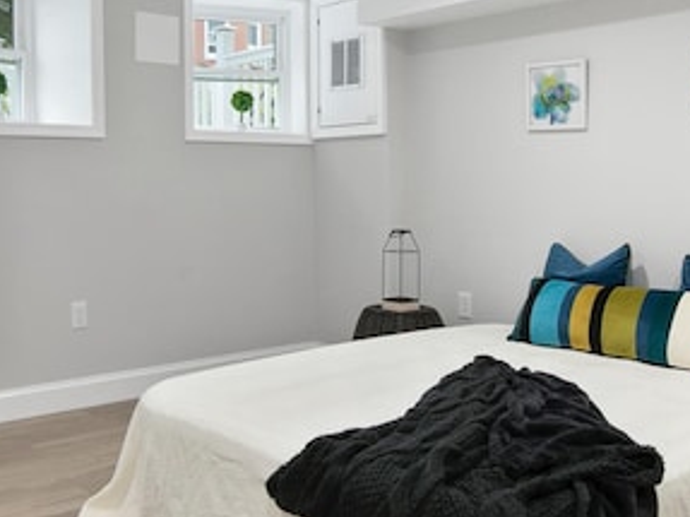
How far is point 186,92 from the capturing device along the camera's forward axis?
4.50 meters

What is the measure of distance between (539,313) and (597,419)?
1383 millimetres

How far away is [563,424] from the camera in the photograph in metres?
2.11

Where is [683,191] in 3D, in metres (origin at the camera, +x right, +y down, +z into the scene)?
(1.42, -0.29, 3.64)

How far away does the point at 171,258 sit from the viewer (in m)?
4.53

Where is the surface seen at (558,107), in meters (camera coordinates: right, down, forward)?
(1.01, -0.73, 4.01)

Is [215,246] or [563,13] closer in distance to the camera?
[563,13]

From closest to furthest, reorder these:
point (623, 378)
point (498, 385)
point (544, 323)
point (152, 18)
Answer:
point (498, 385) → point (623, 378) → point (544, 323) → point (152, 18)

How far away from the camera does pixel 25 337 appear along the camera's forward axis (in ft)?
13.0

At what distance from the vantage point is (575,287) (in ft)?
11.8

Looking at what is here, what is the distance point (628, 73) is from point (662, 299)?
3.52 feet

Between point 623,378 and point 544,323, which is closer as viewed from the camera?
point 623,378

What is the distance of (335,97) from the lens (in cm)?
487

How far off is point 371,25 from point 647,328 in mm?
2186

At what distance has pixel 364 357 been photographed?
321 cm

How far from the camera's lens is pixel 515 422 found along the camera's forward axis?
7.04ft

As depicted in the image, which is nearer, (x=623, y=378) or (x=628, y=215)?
(x=623, y=378)

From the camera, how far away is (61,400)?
411 centimetres

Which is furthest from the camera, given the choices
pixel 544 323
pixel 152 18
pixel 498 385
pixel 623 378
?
pixel 152 18

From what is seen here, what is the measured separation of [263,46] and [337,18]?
583 millimetres

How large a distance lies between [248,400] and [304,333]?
2.61m

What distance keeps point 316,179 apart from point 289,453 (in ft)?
10.2

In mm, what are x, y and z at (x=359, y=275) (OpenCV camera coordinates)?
(74, 92, 4938)
